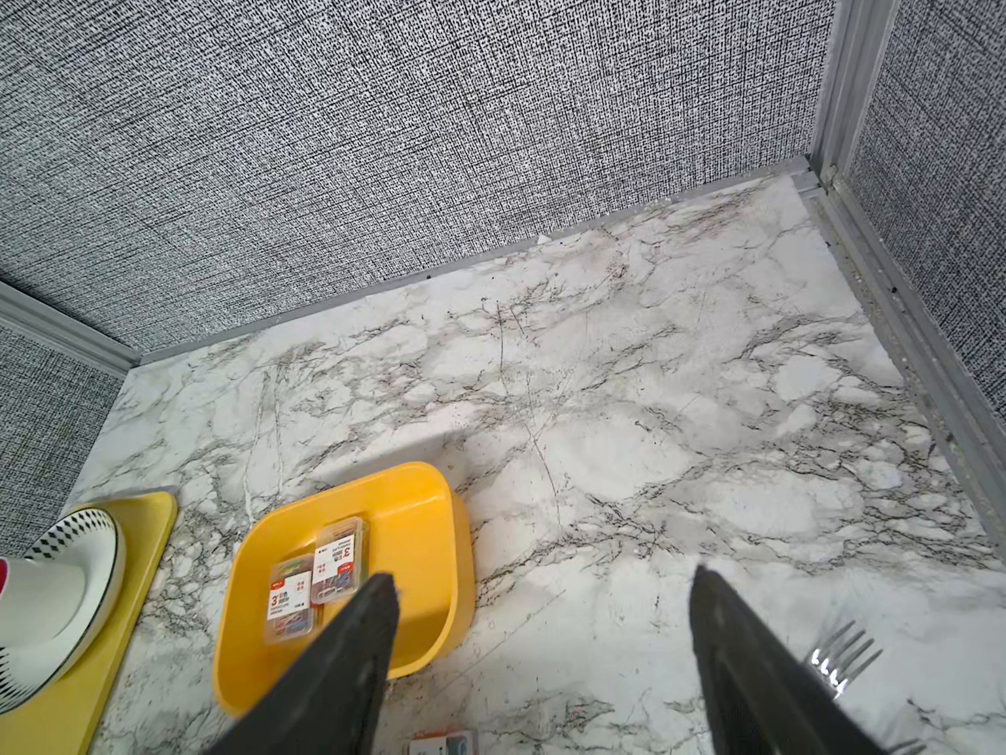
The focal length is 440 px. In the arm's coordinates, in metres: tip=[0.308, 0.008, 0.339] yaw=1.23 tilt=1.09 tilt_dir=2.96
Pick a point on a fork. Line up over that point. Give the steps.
Fork: at (832, 663)
Spot straight below the gripper: (663, 658)
Gap right in the image: about 0.122 m
Gap up in the image: about -0.002 m
Image right, in the arm's axes = (cos(yaw), sin(yaw)) = (cos(1.23), sin(1.23)) = (0.334, 0.942)
Image up, in the arm's axes = (-sin(yaw), cos(yaw)) = (-0.942, 0.334)
Move = gap right * image right + gap up * image up = 0.122 * (0.334, 0.942) + (-0.002) * (-0.942, 0.334) = (0.043, 0.114) m
Target = tip + move = (0.308, 0.008) + (0.043, 0.114) = (0.351, 0.122) m
Distance to move = sqrt(0.043^2 + 0.114^2) = 0.122 m
Already lined up (within 0.02 m)? 0.122 >= 0.02, so no
